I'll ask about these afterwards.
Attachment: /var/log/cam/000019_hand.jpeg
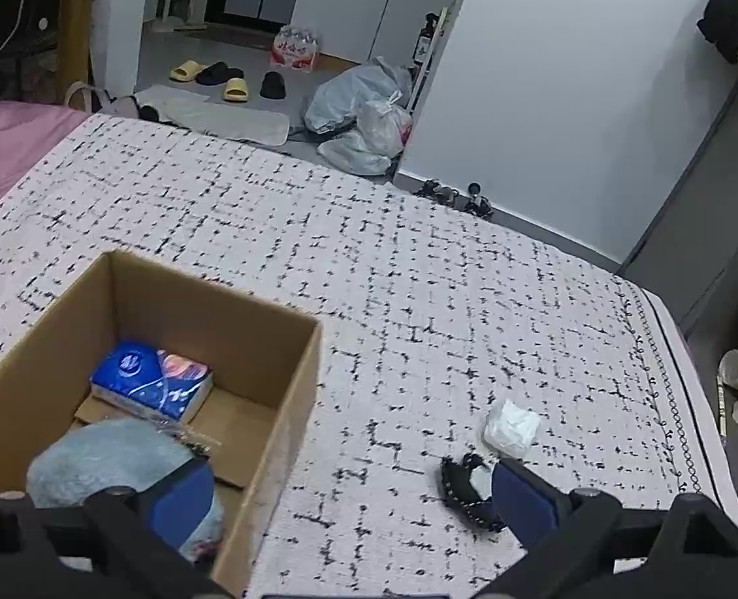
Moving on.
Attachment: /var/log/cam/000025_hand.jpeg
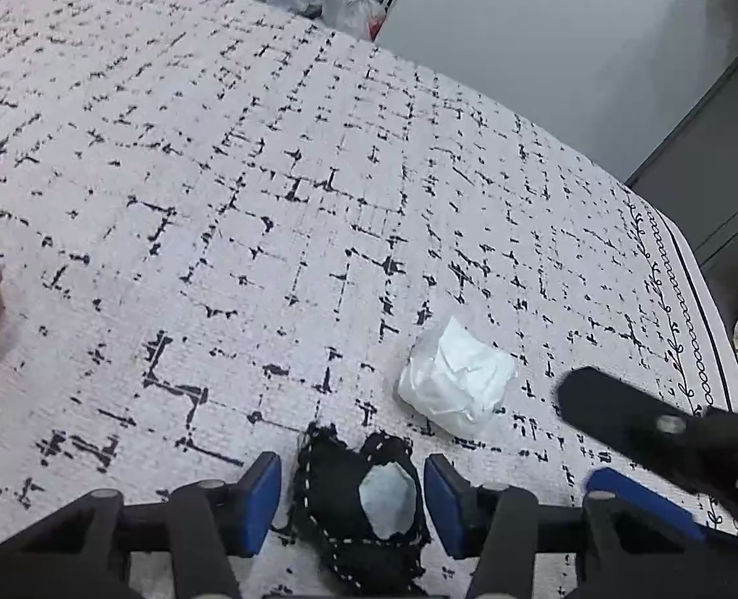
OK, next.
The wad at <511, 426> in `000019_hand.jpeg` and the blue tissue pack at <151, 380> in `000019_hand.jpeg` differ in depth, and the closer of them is the blue tissue pack.
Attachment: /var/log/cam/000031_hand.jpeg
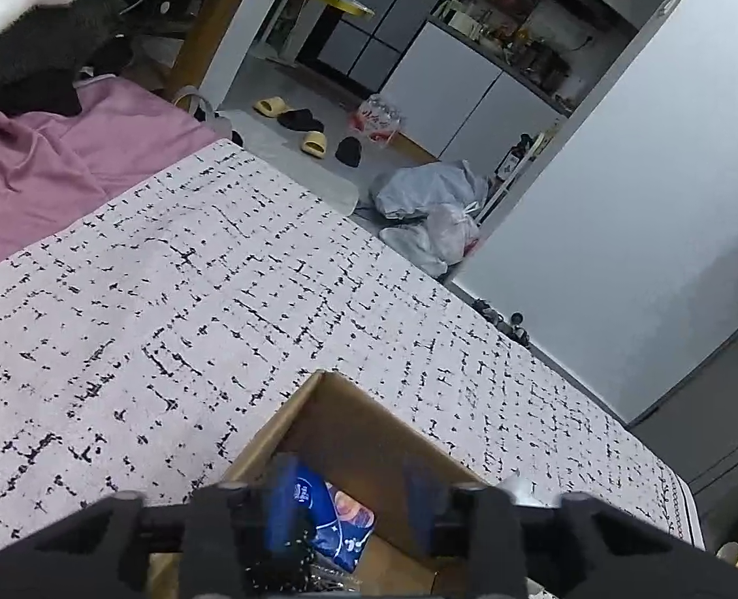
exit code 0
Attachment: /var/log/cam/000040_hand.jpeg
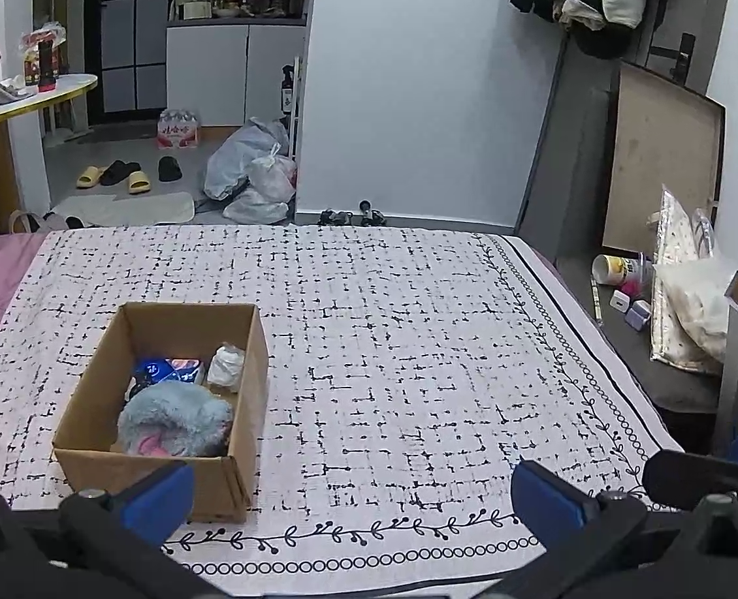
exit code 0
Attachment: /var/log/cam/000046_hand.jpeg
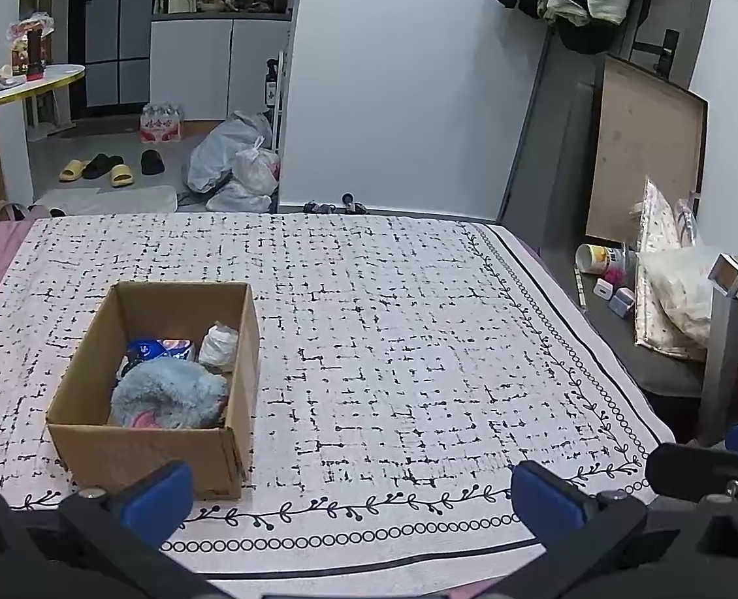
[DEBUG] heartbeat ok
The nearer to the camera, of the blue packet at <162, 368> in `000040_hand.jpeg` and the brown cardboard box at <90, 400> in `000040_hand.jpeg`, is the brown cardboard box.
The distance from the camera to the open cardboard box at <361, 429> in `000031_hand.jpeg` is 270 millimeters.
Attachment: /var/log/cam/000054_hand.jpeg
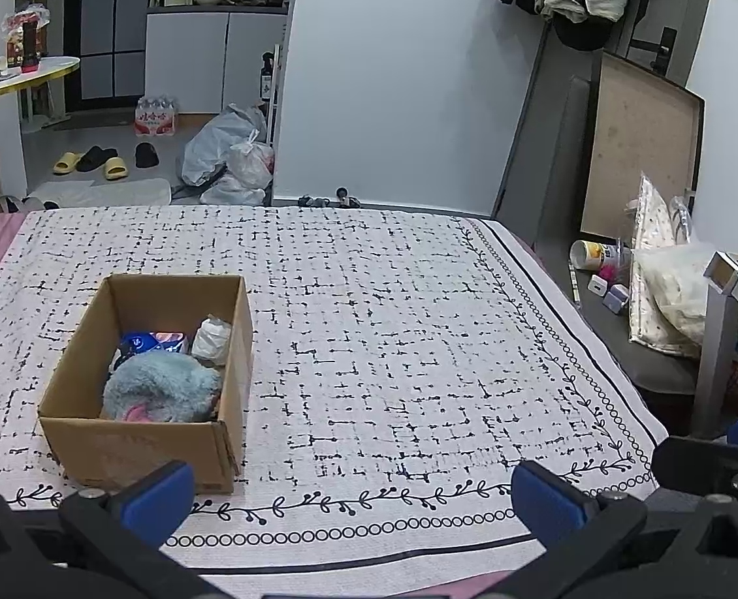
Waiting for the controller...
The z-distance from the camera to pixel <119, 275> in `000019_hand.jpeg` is 292 millimeters.
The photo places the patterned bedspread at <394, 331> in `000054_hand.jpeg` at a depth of 625 millimeters.
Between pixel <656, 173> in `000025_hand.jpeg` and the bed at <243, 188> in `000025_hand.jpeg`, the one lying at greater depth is pixel <656, 173> in `000025_hand.jpeg`.
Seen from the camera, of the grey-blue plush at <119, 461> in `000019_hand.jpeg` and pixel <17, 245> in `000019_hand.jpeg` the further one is pixel <17, 245> in `000019_hand.jpeg`.
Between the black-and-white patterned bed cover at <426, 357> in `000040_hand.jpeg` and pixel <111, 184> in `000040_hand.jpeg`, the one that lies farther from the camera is pixel <111, 184> in `000040_hand.jpeg`.
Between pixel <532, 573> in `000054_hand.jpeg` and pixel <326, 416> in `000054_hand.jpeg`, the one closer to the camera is pixel <532, 573> in `000054_hand.jpeg`.
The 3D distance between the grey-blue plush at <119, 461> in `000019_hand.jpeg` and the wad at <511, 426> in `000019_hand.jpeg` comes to 298 millimeters.
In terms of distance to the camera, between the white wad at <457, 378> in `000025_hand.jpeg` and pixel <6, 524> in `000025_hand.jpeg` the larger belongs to the white wad at <457, 378> in `000025_hand.jpeg`.
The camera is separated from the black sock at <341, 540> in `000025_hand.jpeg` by 137 millimeters.
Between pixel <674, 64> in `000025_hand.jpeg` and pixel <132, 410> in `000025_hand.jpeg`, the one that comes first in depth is pixel <132, 410> in `000025_hand.jpeg`.
